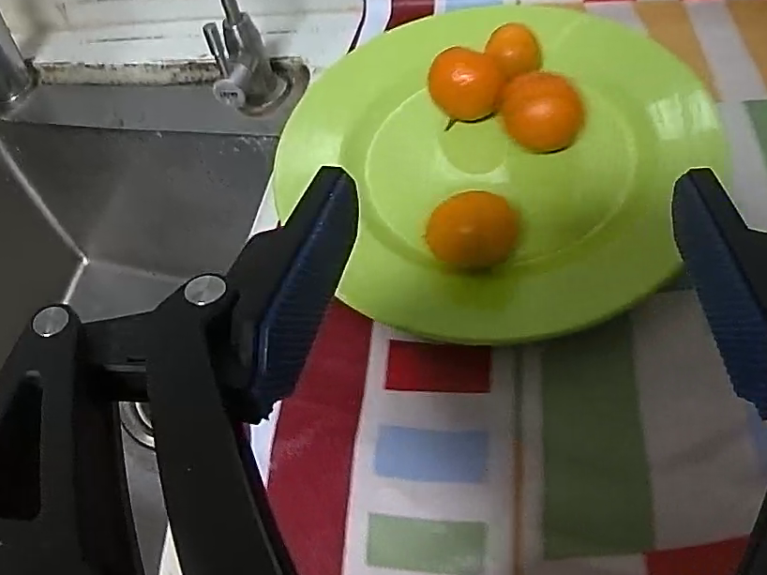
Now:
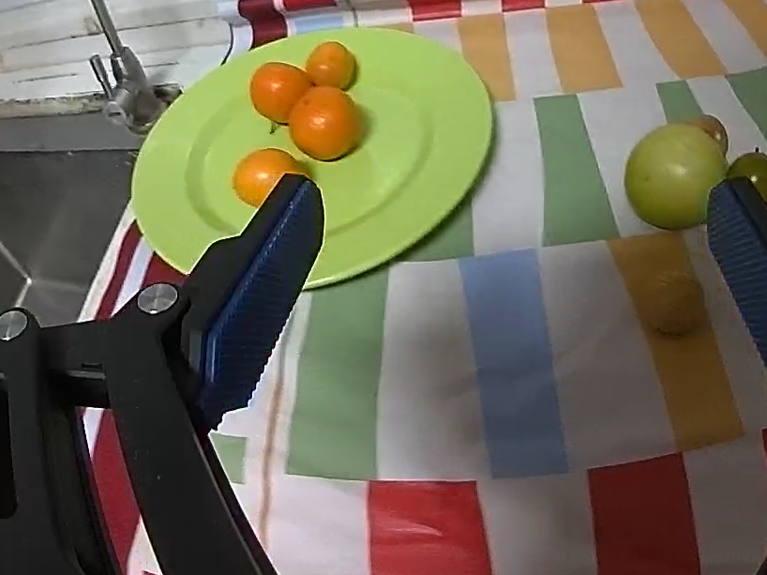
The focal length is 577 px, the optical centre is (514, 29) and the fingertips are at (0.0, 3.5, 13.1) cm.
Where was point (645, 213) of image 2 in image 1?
out of view
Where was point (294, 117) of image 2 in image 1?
[509, 104]
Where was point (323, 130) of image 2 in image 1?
[544, 121]
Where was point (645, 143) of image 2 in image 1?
out of view
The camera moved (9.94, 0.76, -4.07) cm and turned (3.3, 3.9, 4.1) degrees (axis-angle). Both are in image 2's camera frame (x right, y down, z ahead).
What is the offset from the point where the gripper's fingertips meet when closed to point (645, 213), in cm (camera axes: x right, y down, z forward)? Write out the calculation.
Match in image 1: out of view, so can't triangulate
Estimated depth ≈ 25.4 cm
Right of the camera ≈ 6.1 cm
Down from the camera ≈ 8.6 cm
From the fingertips = (right, down, depth) - fingertips = (6.1, 8.6, 25.4) - (0.0, 3.5, 13.1) = (6.1, 5.1, 12.3) cm
Between the fingers? no
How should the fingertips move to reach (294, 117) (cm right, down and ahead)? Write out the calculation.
Match in image 1: (509, 104)
Lens distortion: small
Corrected for the turn = (509, 104) rotated by (-3.3, -3.9, -4.1) degrees = (476, 140)
Shift in x = 476 - 294 = 182 px
Pixels from centre = 476 - 514 = -38 px
Depth = (focal length * move right - pixels from centre * move ahead) / shift = (577 * 9.94 - (-38) * (-4.07)) / 182 = (5735.38 - 154.66) / 182 = 5580.72 / 182 = 30.7 cm
Right of the camera ≈ -12.4 cm
Down from the camera ≈ 5.0 cm
From the fingertips = (right, down, depth) - fingertips = (-12.4, 5.0, 30.7) - (0.0, 3.5, 13.1) = (-12.4, 1.5, 17.6) cm
Between the fingers? no
